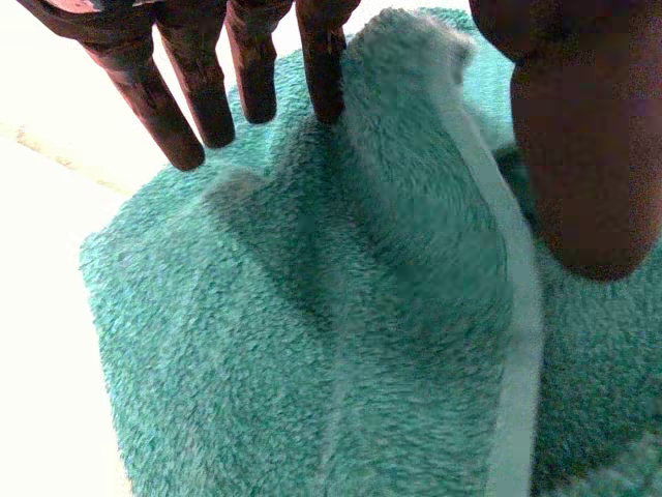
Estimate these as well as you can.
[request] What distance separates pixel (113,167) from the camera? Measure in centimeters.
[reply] About 45.8 cm
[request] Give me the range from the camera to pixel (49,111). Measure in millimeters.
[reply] About 407 mm
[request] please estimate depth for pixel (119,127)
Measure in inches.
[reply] About 17.6 in
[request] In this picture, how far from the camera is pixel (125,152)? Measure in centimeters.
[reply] About 46.0 cm
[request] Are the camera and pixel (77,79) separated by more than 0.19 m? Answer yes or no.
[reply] Yes
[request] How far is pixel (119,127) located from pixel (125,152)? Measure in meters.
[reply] About 0.028 m
